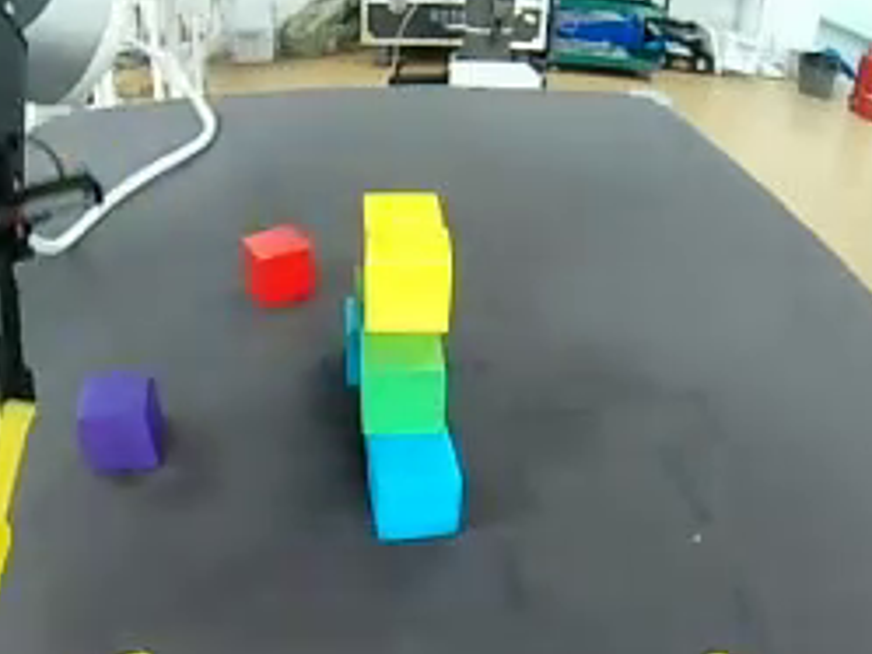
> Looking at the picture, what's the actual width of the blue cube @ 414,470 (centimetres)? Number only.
3.2
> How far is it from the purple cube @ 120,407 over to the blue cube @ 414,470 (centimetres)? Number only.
12.2
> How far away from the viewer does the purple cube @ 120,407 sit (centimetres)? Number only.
27.5
